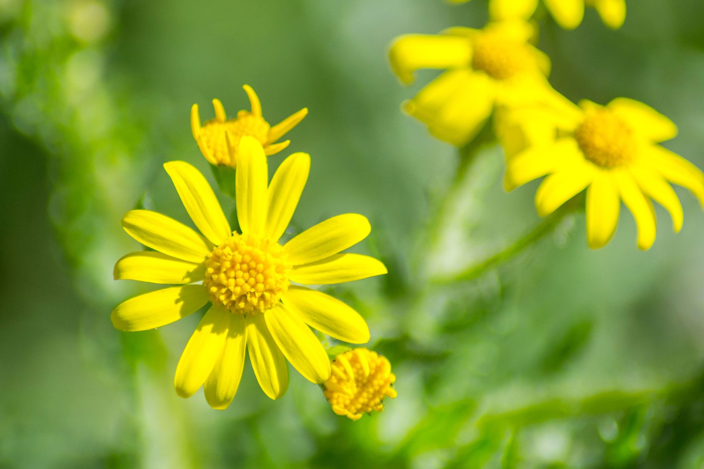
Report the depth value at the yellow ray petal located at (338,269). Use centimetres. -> about 8 centimetres
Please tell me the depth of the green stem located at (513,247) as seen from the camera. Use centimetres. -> about 9 centimetres
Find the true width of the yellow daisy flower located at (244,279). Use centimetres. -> about 2 centimetres
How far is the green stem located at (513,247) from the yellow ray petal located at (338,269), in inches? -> about 1 inch
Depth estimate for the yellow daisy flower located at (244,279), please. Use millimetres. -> about 74 millimetres
